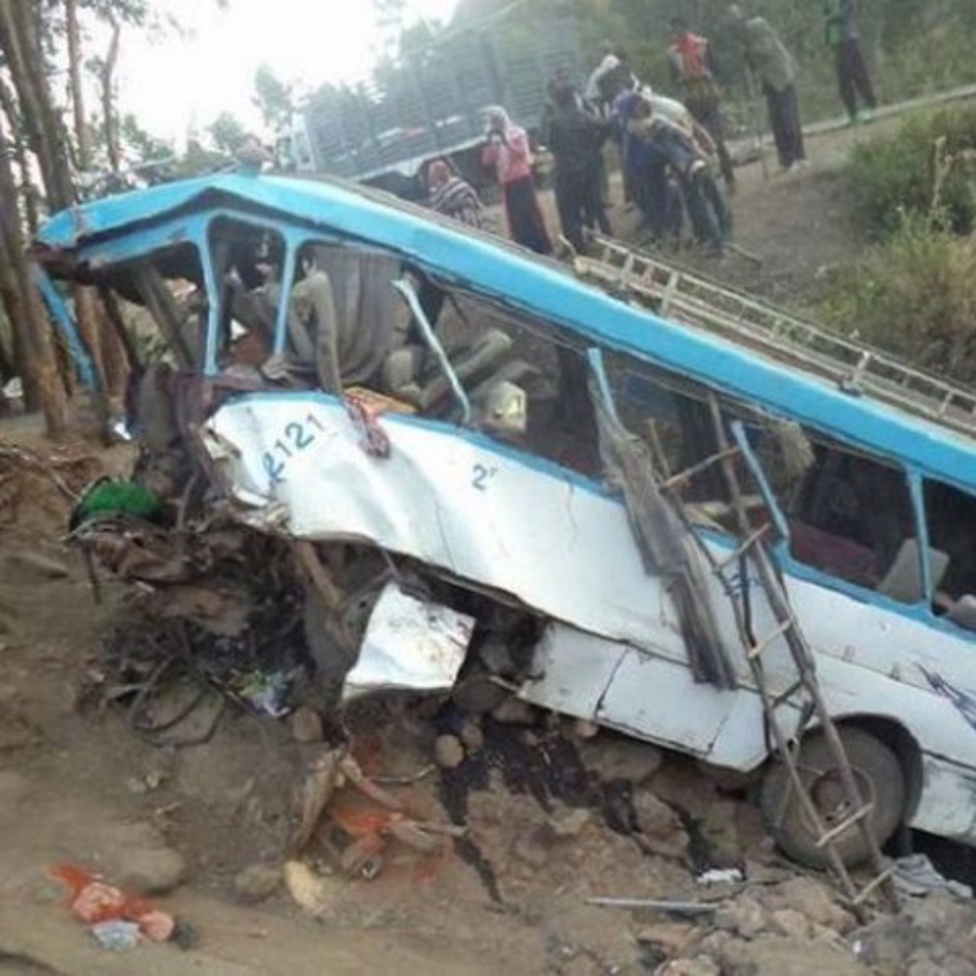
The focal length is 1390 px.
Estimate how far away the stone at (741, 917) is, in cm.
560.2
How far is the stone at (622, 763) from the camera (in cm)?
621.1
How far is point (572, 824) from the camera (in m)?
6.000
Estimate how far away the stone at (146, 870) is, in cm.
544.9
